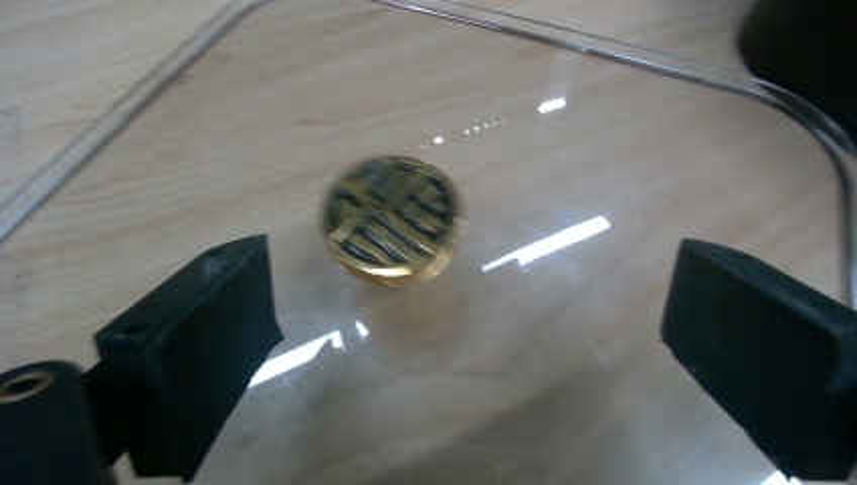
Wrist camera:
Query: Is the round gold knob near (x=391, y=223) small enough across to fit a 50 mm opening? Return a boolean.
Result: True
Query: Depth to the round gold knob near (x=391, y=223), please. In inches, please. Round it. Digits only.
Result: 4
